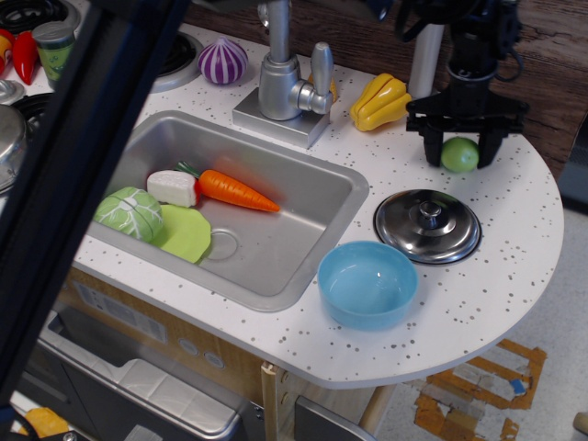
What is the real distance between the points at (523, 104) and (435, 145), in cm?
8.0
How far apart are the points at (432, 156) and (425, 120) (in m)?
0.040
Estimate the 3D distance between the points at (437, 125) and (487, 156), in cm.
5.7
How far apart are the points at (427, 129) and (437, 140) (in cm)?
1.6
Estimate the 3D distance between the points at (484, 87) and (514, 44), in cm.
3.9
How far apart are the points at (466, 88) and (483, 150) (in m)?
0.078
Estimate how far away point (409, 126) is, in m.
0.511
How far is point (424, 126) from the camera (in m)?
0.499
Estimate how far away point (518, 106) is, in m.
0.480
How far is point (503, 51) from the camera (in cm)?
42.9
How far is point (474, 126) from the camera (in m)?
0.499
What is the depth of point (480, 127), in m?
0.498
